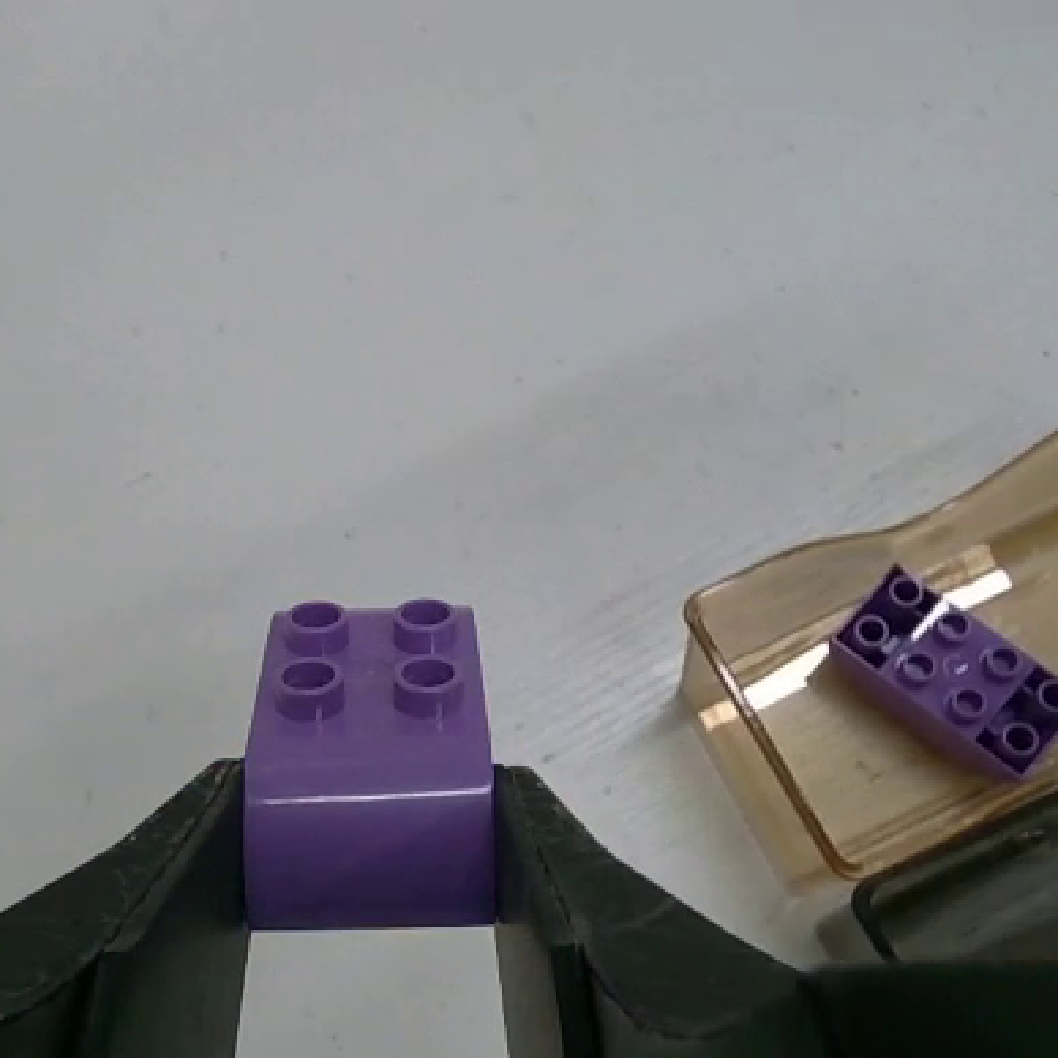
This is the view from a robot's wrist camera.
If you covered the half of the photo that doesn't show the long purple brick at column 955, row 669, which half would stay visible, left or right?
right

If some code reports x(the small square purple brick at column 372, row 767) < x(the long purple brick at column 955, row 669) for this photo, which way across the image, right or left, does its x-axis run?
right

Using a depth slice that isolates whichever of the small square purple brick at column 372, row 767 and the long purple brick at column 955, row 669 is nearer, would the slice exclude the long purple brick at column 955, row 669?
yes

